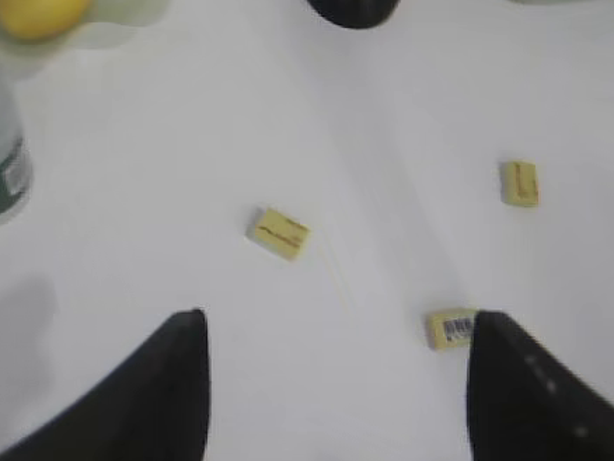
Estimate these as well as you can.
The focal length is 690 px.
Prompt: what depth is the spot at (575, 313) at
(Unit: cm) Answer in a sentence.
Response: The camera is 47.8 cm from the spot at (575, 313).

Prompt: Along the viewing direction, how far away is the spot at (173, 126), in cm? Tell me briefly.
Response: About 45.2 cm.

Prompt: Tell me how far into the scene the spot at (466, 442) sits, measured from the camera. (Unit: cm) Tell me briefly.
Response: 42.9 cm.

